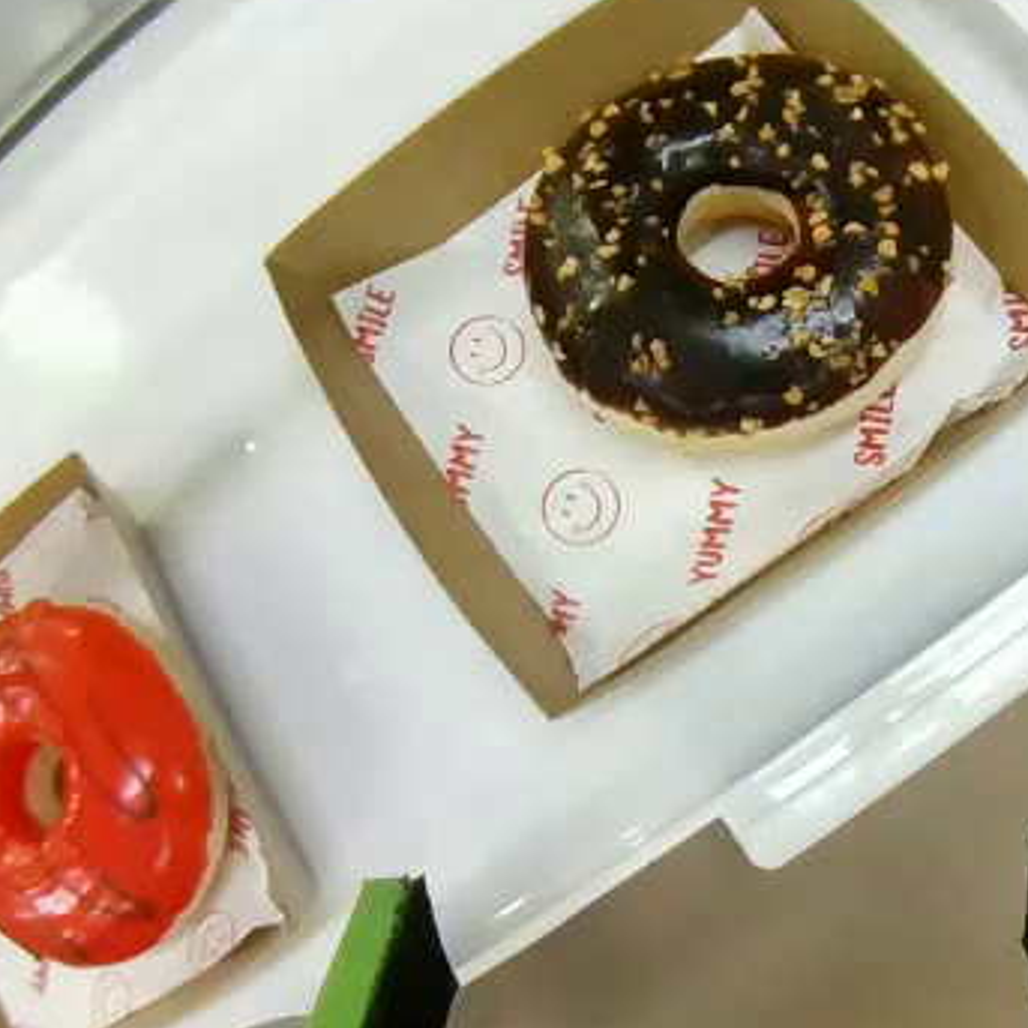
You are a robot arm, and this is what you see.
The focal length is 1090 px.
**Question:** Which vertical rule-of-thirds line is the donut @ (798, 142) nearer to: right or left?
**Answer:** Right

**Question:** Would a gripper starting at the right edge of the image have less or more risk of hitting the donut than one at the left edge?
**Answer:** More

